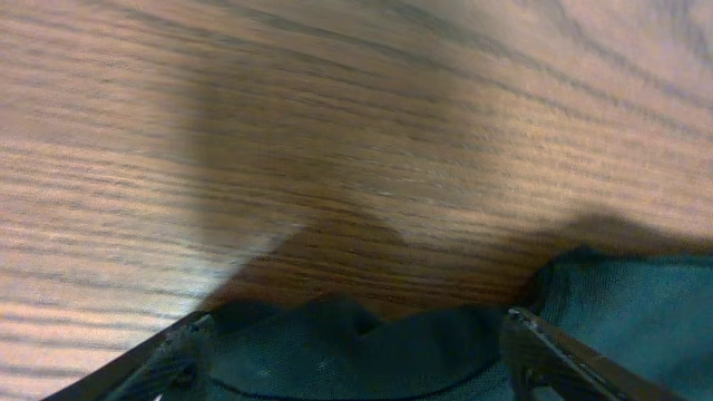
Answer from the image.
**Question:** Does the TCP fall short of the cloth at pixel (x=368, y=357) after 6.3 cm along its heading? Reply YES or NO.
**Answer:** NO

